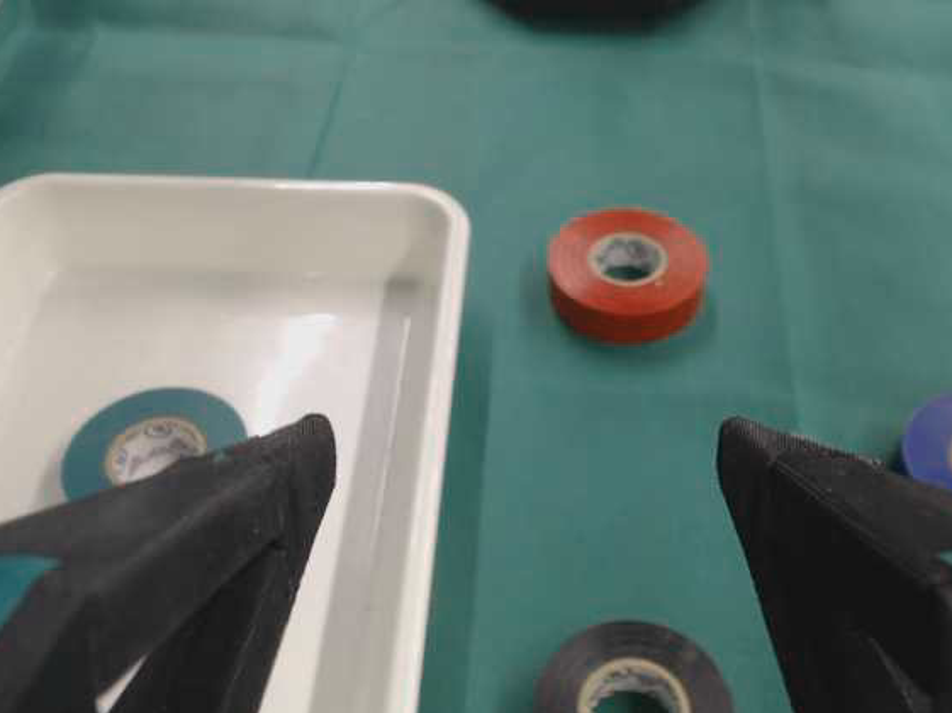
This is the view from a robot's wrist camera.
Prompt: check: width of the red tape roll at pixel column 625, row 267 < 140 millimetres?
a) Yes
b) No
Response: a

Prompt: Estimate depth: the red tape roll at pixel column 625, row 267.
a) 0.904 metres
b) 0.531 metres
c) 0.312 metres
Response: b

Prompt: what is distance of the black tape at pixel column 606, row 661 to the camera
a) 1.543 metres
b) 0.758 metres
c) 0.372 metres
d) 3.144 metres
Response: c

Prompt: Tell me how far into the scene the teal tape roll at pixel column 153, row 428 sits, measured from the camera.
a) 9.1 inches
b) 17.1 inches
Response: b

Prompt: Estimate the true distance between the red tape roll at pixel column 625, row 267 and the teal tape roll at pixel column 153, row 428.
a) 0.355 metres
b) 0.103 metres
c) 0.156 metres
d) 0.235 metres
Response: d

